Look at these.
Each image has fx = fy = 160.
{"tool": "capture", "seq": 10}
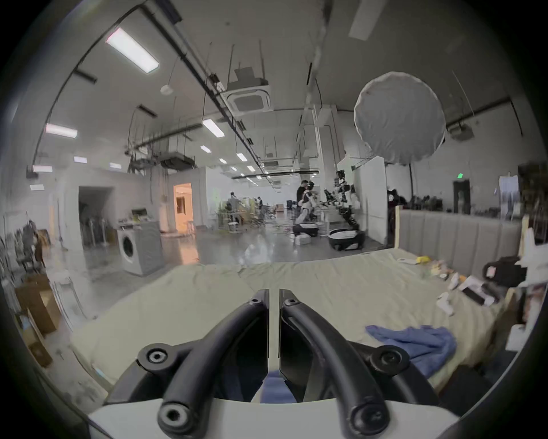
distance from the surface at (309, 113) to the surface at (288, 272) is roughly 7.2 m
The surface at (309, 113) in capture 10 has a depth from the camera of 6.0 m.
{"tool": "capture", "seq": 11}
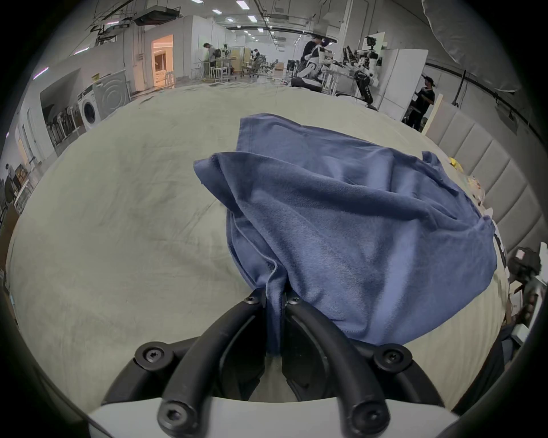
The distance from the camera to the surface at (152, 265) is 0.1 m.
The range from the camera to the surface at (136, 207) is 0.1 m.
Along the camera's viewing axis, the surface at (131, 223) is 0.1 m out.
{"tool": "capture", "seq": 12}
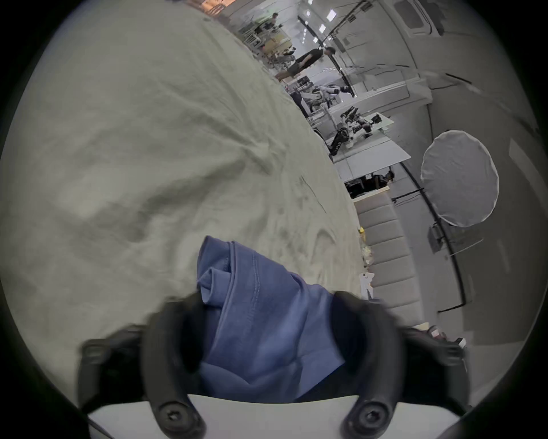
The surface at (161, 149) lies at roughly 0.1 m from the camera.
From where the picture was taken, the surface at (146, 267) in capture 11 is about 0.1 m away.
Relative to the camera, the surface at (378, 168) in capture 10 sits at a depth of 2.6 m.
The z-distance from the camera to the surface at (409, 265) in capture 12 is 0.8 m.
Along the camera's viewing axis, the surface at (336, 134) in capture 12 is 2.5 m out.
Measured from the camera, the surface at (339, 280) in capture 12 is 0.4 m away.
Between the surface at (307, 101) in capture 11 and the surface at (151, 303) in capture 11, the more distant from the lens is the surface at (307, 101) in capture 11.
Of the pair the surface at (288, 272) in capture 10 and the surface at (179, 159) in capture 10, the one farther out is the surface at (179, 159) in capture 10.
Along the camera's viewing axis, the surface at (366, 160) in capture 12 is 2.9 m out.
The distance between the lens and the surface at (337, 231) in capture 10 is 3.0 m.
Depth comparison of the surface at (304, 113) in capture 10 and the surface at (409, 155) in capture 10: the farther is the surface at (304, 113) in capture 10.
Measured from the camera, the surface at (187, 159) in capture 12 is 0.1 m away.
